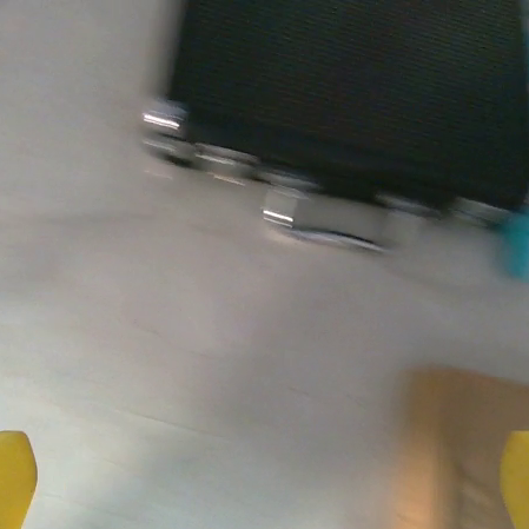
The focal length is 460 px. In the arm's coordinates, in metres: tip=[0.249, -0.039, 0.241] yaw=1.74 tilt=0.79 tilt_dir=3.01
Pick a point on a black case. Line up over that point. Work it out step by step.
Black case: at (374, 99)
Where the gripper would land: (168, 434)
Offset right in the picture ~ 0.125 m
Offset up in the picture ~ 0.224 m
Picture right, in the arm's axes = (cos(yaw), sin(yaw)) = (cos(1.74), sin(1.74)) = (-0.168, 0.986)
Picture up, in the arm's axes = (-sin(yaw), cos(yaw)) = (-0.986, -0.168)
Move = offset right * picture right + offset up * picture up = 0.125 * (-0.168, 0.986) + 0.224 * (-0.986, -0.168) = (-0.242, 0.086) m
Goal = tip + move = (0.249, -0.039) + (-0.242, 0.086) = (0.007, 0.047) m
Distance to move = sqrt((-0.242)**2 + 0.086**2) = 0.257 m
Already lined up (within 0.02 m)? 0.257 >= 0.02, so no
